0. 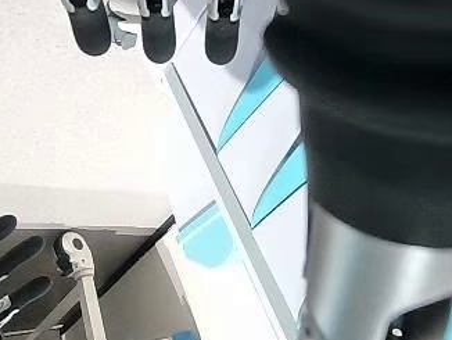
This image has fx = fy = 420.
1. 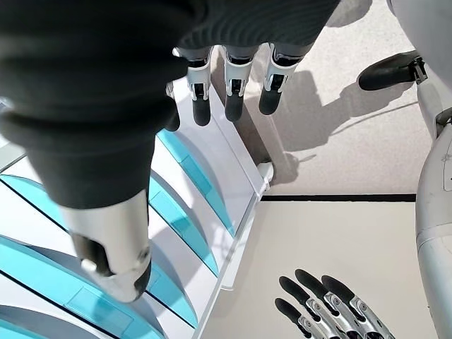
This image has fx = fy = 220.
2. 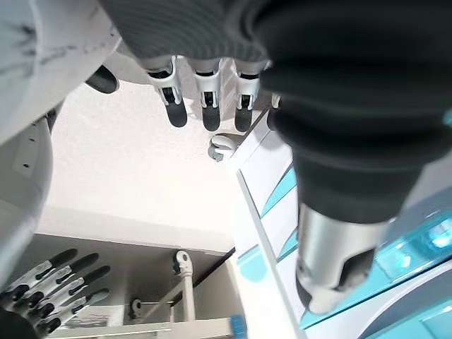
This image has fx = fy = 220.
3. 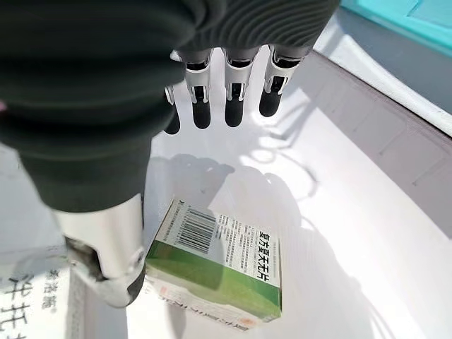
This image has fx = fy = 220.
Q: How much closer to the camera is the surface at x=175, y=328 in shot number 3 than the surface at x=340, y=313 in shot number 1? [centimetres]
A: 8.8 centimetres
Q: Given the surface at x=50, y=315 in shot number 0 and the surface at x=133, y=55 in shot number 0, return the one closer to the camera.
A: the surface at x=133, y=55 in shot number 0
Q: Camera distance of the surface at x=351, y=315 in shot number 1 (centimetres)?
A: 20.6 centimetres
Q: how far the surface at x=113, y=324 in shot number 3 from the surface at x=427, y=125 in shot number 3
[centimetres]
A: 21.4 centimetres
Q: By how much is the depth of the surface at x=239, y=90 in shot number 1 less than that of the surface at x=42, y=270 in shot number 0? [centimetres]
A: 124.9 centimetres
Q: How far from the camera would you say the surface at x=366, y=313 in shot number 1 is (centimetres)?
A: 20.2 centimetres
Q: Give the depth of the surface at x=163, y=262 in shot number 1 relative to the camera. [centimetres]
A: 46.3 centimetres
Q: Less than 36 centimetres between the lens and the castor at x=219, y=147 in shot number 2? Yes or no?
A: no
